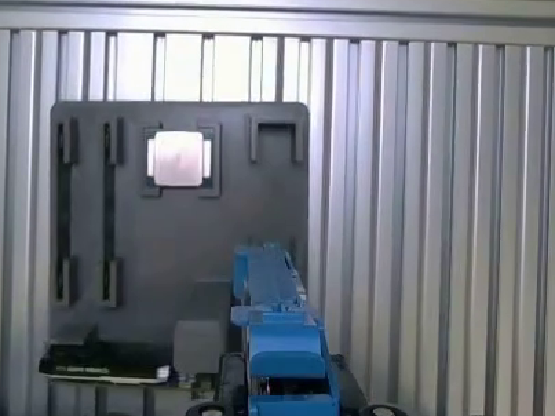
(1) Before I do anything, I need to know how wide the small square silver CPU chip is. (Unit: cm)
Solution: 4.7 centimeters
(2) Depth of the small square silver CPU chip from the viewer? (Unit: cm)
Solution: 41.6 centimeters
